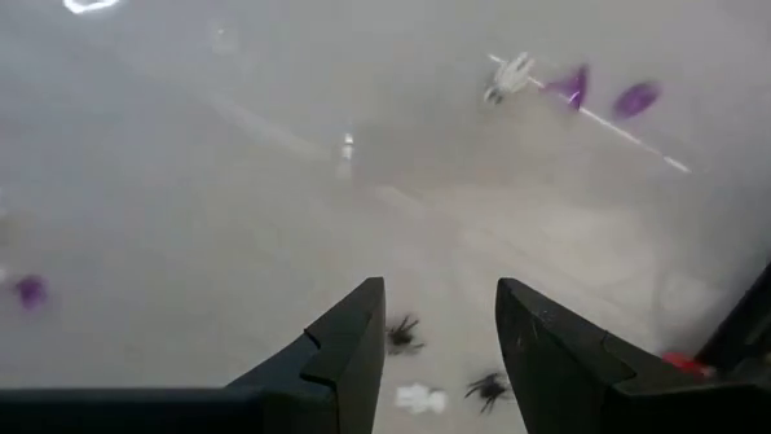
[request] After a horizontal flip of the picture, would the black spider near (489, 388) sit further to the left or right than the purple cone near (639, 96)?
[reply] right
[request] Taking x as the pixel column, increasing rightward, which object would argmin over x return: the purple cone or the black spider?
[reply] the black spider
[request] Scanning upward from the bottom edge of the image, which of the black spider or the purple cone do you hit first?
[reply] the black spider
